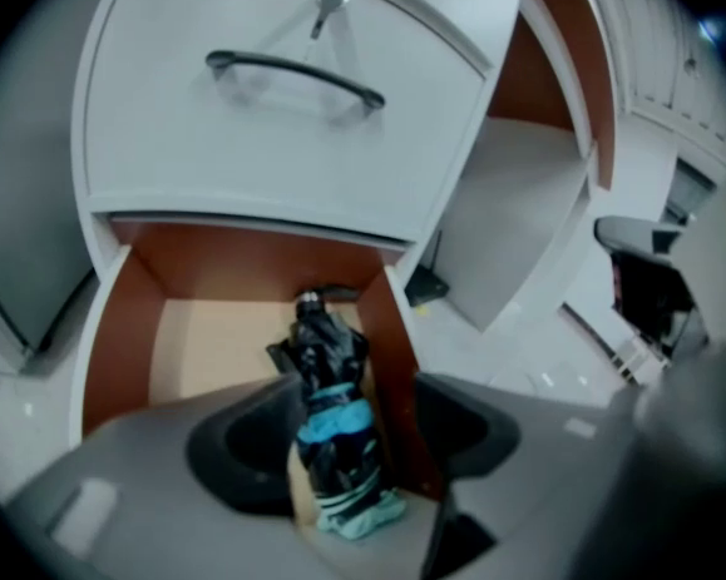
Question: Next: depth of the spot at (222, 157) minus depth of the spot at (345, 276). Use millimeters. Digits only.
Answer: -133

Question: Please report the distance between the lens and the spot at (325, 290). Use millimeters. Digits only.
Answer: 227

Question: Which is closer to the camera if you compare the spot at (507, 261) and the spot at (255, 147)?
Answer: spot at (255, 147)

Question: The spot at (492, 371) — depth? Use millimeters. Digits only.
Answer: 525

